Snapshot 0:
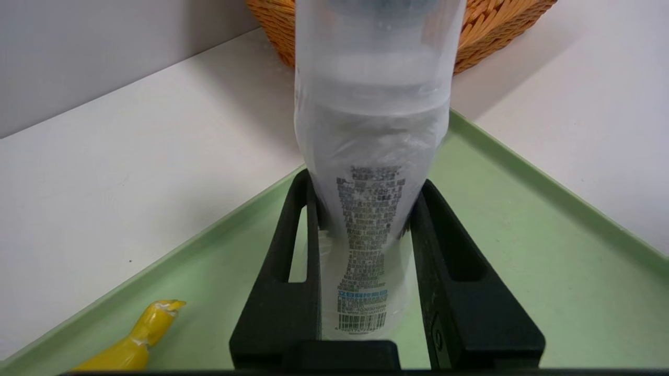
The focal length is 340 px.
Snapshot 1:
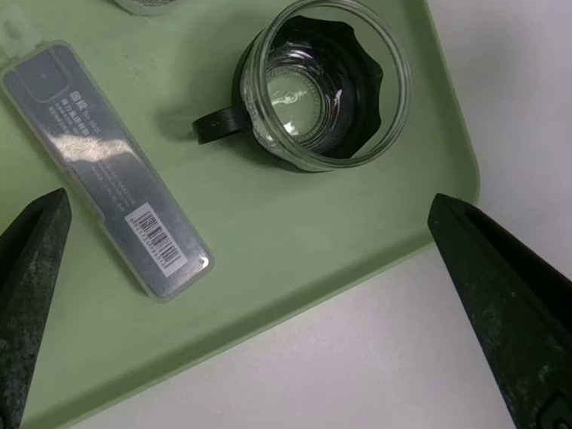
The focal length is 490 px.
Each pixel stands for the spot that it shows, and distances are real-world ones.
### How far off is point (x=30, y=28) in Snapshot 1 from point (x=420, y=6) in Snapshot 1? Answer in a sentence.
I get 212mm.

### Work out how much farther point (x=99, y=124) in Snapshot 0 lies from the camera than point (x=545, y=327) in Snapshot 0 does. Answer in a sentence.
My estimate is 73mm.

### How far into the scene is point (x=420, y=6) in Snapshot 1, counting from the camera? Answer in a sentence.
The depth is 291mm.

